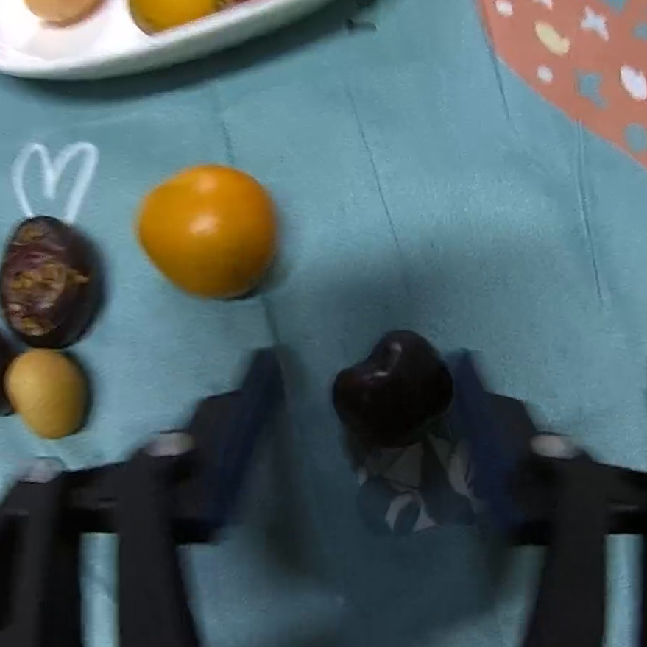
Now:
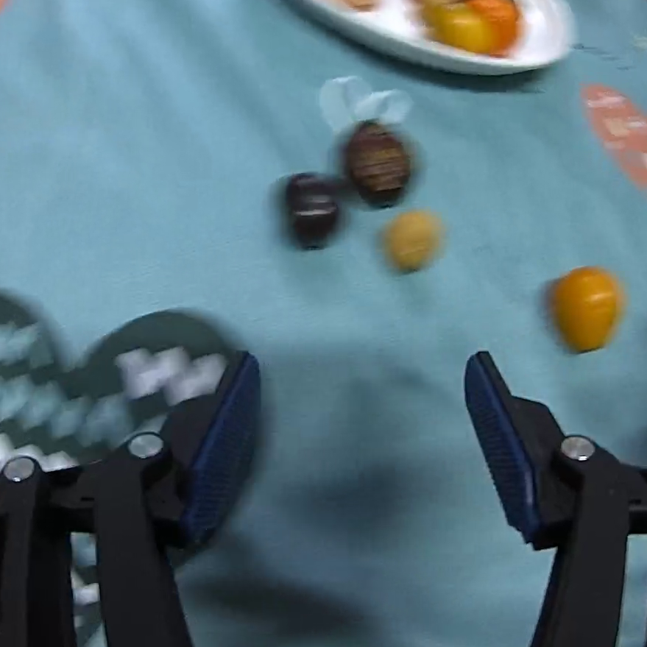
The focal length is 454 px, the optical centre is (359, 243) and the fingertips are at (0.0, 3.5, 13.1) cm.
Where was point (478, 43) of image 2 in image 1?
[193, 2]
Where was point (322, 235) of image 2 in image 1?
out of view
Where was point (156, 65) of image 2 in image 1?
out of view
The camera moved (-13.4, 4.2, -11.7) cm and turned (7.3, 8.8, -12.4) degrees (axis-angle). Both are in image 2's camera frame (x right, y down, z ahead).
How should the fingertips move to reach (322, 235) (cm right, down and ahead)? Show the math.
Same point in image 1: out of view, so can't triangulate
Estimated depth ≈ 19.2 cm
Right of the camera = (x - centre x) * depth / focal length = (322 - 359) * 19.2 / 454 = -1.6 cm
Down from the camera = (y - centre y) * depth / focal length = (235 - 243) * 19.2 / 454 = -0.3 cm
From the fingertips = (right, down, depth) - fingertips = (-1.6, -0.3, 19.2) - (0.0, 3.5, 13.1) = (-1.6, -3.8, 6.1) cm
Between the fingers? no
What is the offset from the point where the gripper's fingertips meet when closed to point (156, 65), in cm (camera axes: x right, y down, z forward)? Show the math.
Same point in image 1: out of view, so can't triangulate
Estimated depth ≈ 21.7 cm
Right of the camera ≈ -11.2 cm
Down from the camera ≈ -9.8 cm
From the fingertips = (right, down, depth) - fingertips = (-11.2, -9.8, 21.7) - (0.0, 3.5, 13.1) = (-11.2, -13.3, 8.6) cm
Between the fingers? no
